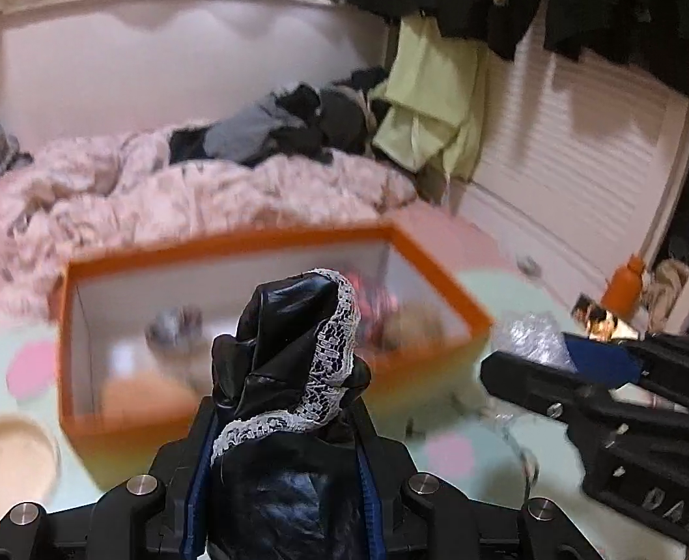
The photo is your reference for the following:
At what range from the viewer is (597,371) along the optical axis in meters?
0.137

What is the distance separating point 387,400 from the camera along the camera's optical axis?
0.707 ft

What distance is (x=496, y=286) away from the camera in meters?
0.403

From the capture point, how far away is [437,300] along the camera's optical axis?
0.908ft

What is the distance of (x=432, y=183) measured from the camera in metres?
1.200

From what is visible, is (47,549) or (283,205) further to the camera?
(283,205)

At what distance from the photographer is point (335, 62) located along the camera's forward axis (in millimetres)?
1349

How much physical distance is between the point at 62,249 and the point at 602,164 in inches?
41.09

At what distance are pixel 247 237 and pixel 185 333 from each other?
0.082 meters

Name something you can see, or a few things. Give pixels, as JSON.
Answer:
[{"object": "black lace pouch", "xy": [295, 383]}]

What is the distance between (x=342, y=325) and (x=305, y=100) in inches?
46.73

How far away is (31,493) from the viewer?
0.143 m

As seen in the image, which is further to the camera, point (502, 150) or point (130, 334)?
point (502, 150)

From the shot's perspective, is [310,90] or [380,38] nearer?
[310,90]

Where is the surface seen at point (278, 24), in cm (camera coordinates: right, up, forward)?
(-19.5, 90.2, 119.2)

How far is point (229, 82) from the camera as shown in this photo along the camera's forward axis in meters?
1.234

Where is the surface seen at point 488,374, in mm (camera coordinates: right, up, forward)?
(58, -36, 150)

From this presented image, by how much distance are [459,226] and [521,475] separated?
927 mm
